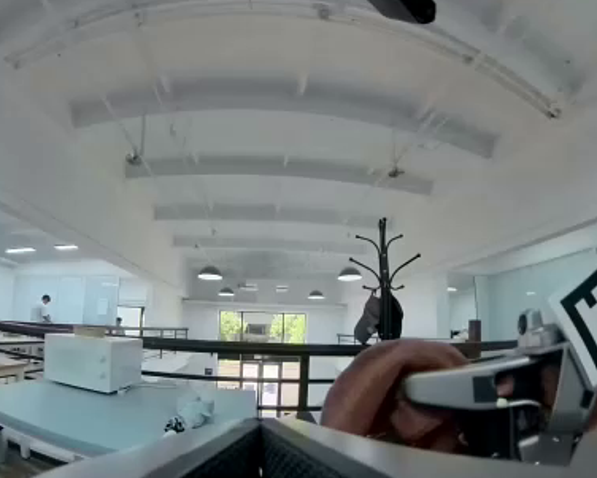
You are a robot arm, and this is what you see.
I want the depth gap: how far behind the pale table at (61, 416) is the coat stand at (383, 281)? Around 0.99 m, I think.
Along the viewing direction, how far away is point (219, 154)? 4.00 m from the camera.
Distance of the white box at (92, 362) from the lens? Looks like 0.75 m.
